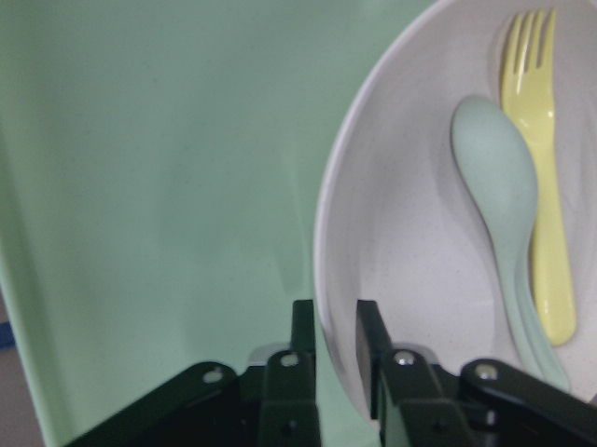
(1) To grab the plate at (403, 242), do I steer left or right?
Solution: right
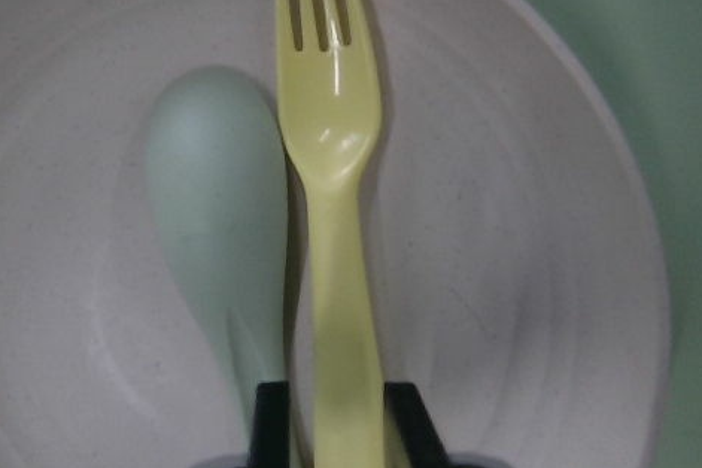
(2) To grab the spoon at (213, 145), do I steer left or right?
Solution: left
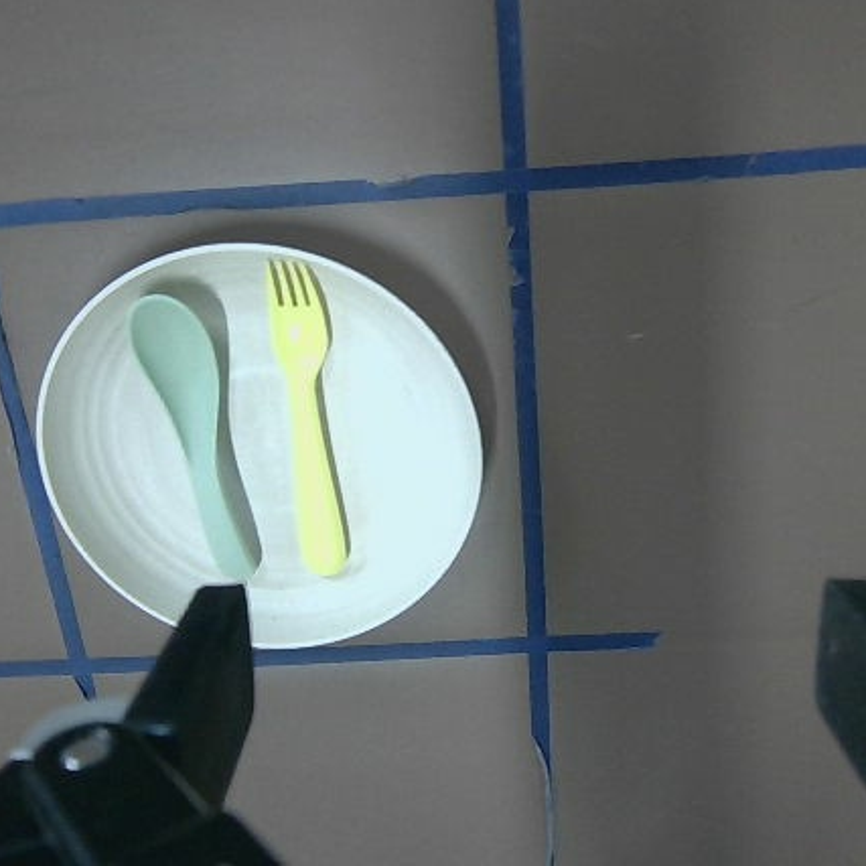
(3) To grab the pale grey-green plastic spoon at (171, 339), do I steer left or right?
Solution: left
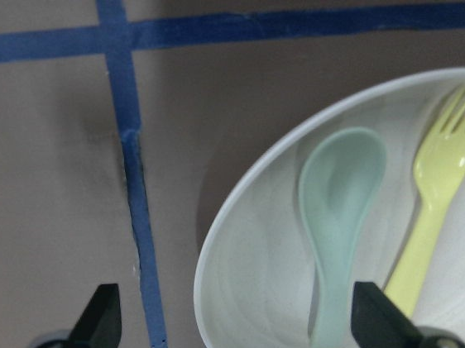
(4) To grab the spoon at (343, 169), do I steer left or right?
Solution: right
